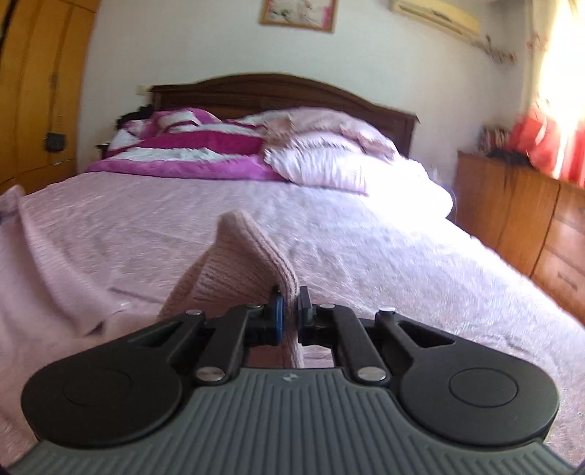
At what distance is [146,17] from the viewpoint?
1588 millimetres

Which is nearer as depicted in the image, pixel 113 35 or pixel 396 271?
pixel 396 271

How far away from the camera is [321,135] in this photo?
3.975 feet

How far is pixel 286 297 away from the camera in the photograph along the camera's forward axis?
0.387ft

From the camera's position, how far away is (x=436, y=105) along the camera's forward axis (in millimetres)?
1851

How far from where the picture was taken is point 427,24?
1.589 m

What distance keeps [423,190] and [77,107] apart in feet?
9.540

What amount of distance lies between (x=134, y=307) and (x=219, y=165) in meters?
0.896

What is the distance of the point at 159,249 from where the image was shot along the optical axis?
447mm

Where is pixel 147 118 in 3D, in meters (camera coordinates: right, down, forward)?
(-1.106, -0.848, 1.764)

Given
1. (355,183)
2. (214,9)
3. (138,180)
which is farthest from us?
(214,9)

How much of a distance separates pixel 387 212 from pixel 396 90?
1.417 metres

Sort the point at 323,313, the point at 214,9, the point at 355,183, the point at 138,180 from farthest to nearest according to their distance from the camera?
the point at 214,9 → the point at 355,183 → the point at 138,180 → the point at 323,313

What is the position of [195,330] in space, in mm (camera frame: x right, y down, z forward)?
(-30, 32, 78)

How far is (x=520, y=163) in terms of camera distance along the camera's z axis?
1.210 m

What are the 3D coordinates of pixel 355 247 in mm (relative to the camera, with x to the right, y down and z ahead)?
(142, 42, 597)

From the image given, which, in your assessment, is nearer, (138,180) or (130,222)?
(130,222)

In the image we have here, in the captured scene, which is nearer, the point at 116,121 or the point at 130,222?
the point at 130,222

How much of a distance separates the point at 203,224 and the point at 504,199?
1757 mm

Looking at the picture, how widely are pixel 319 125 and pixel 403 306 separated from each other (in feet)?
3.619

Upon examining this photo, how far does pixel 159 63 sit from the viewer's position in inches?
69.62

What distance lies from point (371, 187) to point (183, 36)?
192.5 cm

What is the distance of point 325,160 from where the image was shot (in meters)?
1.142
